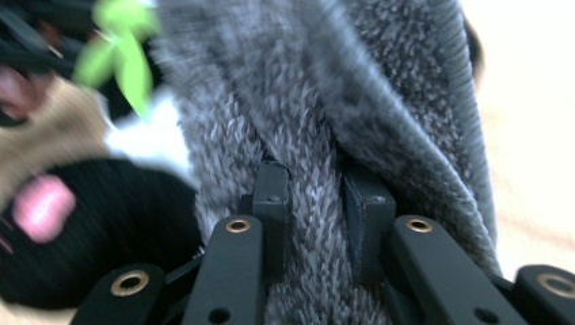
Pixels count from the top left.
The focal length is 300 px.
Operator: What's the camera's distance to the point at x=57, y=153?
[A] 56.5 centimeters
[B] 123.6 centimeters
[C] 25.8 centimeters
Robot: [C] 25.8 centimeters
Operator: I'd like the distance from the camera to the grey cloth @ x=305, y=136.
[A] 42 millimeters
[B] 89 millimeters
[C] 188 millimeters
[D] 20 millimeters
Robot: [B] 89 millimeters
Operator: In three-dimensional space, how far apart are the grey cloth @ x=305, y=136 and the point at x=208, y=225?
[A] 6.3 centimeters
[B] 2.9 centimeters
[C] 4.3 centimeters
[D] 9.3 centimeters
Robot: [C] 4.3 centimeters
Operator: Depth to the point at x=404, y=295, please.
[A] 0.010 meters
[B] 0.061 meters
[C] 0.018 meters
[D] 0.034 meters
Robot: [B] 0.061 meters
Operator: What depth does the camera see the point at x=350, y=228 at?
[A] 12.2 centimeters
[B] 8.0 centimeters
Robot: [B] 8.0 centimeters
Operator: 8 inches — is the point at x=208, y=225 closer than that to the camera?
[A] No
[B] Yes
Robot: [B] Yes
